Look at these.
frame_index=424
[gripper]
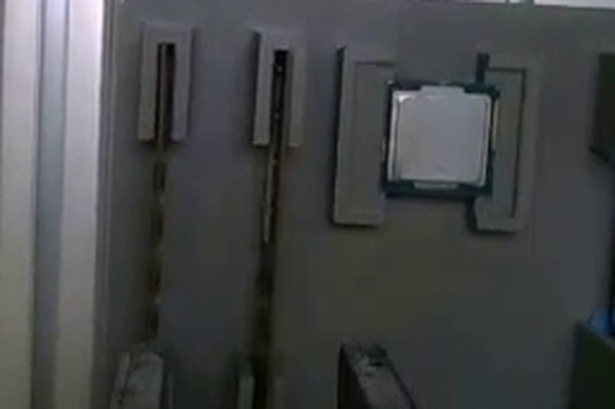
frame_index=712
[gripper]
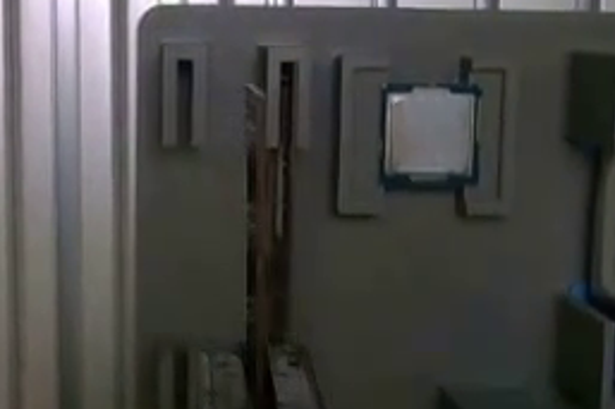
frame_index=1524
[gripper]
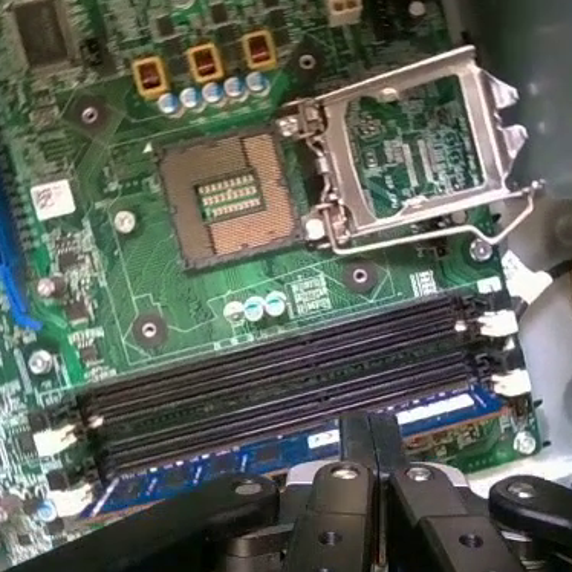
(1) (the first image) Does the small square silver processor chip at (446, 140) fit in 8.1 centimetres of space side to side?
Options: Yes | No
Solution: Yes
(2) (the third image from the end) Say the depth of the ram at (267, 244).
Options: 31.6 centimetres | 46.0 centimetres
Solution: 31.6 centimetres
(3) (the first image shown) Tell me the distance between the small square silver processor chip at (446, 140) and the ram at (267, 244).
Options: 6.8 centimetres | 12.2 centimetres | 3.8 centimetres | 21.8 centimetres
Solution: 6.8 centimetres
